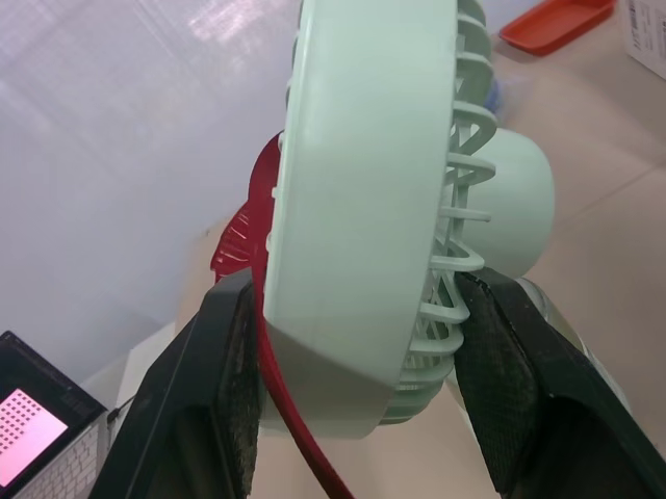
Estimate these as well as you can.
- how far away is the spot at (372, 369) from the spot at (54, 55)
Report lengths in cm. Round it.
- It's about 75 cm.
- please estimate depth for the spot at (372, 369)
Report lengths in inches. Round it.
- 3 in, roughly.
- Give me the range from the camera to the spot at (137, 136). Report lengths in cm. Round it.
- Roughly 69 cm.
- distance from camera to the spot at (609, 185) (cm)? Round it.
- The spot at (609, 185) sits about 32 cm away.
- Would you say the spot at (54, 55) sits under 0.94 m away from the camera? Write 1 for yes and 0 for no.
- 1
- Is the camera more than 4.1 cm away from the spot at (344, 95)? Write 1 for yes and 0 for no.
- 1
